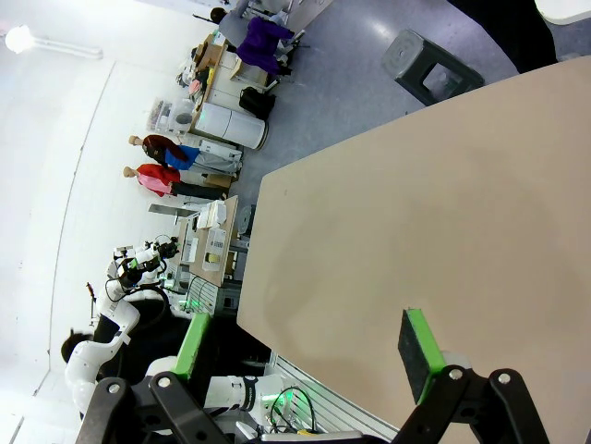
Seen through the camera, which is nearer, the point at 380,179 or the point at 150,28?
the point at 380,179

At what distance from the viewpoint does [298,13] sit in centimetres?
412.5

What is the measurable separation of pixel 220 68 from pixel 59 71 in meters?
2.893

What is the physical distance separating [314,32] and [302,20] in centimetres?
60.0

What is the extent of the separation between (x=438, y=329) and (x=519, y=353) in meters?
0.150

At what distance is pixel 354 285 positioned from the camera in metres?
0.695

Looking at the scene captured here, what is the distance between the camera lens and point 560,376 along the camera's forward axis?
28.8 cm

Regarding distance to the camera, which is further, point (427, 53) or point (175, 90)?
point (175, 90)

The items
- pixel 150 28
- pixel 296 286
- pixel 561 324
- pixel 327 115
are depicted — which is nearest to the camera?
pixel 561 324

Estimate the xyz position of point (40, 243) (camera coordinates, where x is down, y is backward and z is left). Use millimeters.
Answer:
(261, -3972, 3844)

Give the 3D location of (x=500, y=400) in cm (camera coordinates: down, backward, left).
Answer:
(5.1, -7.7, -6.1)

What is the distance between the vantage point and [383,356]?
570 millimetres

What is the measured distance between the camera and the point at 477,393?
87 mm

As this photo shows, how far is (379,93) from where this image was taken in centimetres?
218.1

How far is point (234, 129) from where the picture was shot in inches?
156.58

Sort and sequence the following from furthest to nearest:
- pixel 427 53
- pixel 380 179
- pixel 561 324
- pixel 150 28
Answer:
pixel 150 28, pixel 427 53, pixel 380 179, pixel 561 324

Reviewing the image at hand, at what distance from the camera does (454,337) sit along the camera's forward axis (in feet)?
1.483

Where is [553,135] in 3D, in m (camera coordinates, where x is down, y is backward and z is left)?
(-0.128, -0.361, -0.361)

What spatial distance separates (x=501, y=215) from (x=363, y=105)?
210.4 centimetres

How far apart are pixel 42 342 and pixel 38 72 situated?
14.178ft

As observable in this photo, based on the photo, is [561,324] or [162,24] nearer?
[561,324]

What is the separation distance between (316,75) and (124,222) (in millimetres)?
3481

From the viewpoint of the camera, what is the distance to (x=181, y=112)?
15.552ft
